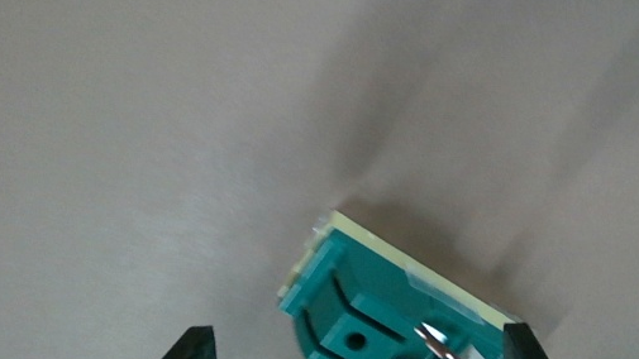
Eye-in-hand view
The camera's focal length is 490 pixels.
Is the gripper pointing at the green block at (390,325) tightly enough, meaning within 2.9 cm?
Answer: yep
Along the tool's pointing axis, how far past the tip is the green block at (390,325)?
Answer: 2.6 cm
